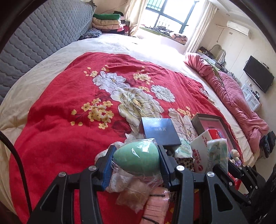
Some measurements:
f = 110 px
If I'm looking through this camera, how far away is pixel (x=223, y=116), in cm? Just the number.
45.1
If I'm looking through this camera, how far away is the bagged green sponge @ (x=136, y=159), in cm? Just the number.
9.2
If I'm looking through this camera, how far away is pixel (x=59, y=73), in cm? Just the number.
29.3
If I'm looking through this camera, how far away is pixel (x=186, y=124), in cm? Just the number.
32.8
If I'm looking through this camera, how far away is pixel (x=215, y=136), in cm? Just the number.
21.6
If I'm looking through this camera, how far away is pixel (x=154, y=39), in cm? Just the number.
214.6
